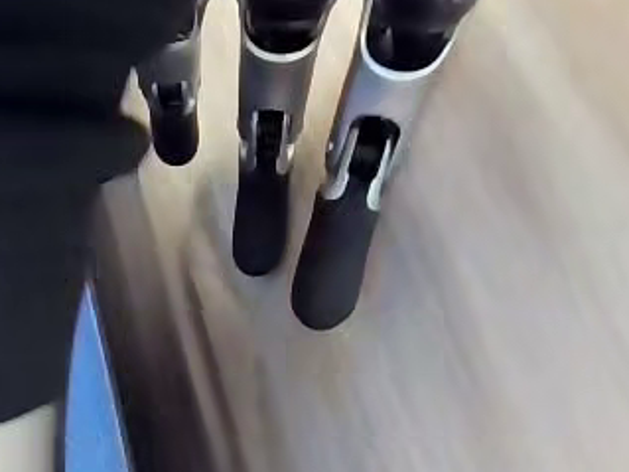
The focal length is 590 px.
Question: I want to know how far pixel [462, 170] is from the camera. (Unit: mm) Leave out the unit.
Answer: 145

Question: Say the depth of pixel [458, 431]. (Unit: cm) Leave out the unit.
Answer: 13.4

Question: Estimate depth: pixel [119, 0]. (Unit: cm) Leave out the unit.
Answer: 5.2

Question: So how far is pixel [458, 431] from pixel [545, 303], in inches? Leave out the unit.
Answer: 1.3

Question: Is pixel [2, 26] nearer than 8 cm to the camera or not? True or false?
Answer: true

